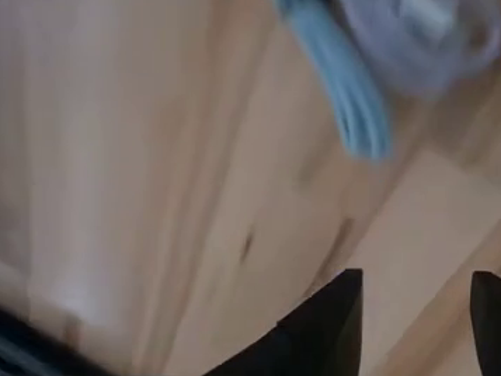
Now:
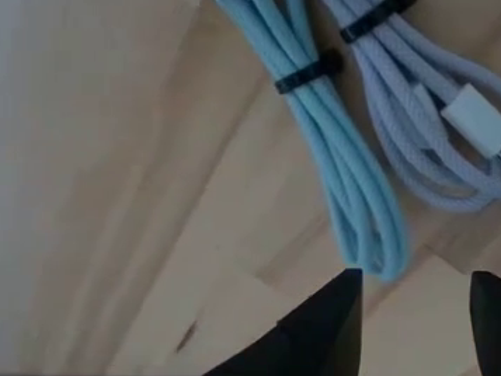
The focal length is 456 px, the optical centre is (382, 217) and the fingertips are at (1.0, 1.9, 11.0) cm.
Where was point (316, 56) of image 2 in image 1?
out of view
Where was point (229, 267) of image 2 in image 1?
[272, 177]
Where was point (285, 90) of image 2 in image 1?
[285, 12]
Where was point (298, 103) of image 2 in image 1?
[298, 23]
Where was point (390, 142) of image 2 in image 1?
[367, 39]
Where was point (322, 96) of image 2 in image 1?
[315, 12]
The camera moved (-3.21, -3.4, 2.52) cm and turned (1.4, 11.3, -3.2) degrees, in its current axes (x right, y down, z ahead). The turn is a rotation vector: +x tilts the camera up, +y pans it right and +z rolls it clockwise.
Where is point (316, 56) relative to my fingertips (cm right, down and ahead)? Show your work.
In image 1: out of view, so can't triangulate
Depth by eye ≈ 11.3 cm
Right of the camera = (x - centre x) * depth / focal length = (316 - 382) * 11.3 / 456 = -1.6 cm
Down from the camera = (y - centre y) * depth / focal length = (56 - 217) * 11.3 / 456 = -4.0 cm
Offset = (right, down, depth) - fingertips = (-1.6, -4.0, 11.3) - (1.0, 1.9, 11.0) = (-2.6, -5.9, 0.3) cm
Between the fingers? no
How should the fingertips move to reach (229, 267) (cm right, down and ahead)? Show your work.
In image 1: (272, 177)
Lens distortion: small
Corrected for the turn = (272, 177) rotated by (-1.4, -11.3, 3.2) degrees = (173, 177)
Parallax in y = 177 - 267 = -90 px
Pixels from centre = 177 - 217 = -40 px
Depth = (focal length * move down - pixels from centre * move ahead) / parallax = (456 * (-3.4) - (-40) * 2.52) / (-90) = (-1550.4 - (-100.8)) / (-90) = -1449.6 / (-90) = 16.1 cm
Right of the camera = (x - centre x) * depth / focal length = (229 - 382) * 16.1 / 456 = -5.4 cm
Down from the camera = (y - centre y) * depth / focal length = (267 - 217) * 16.1 / 456 = 1.8 cm
Offset = (right, down, depth) - fingertips = (-5.4, 1.8, 16.1) - (1.0, 1.9, 11.0) = (-6.4, -0.1, 5.1) cm
Between the fingers? no
